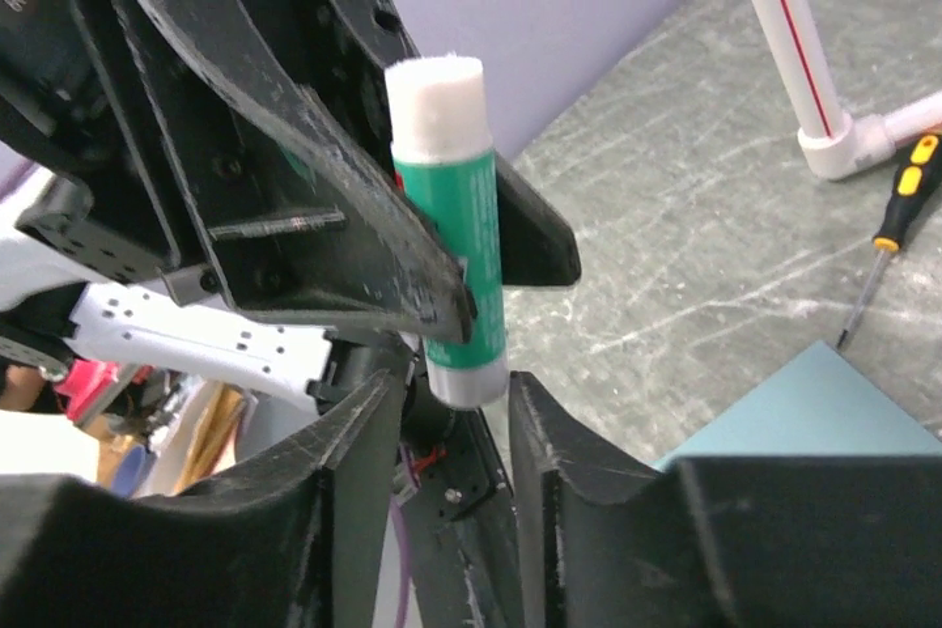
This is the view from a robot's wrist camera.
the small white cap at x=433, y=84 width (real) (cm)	1.7
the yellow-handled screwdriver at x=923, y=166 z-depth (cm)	36.5
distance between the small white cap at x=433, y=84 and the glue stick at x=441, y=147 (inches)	0.4
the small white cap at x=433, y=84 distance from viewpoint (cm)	9.6
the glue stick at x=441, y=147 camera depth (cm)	10.0
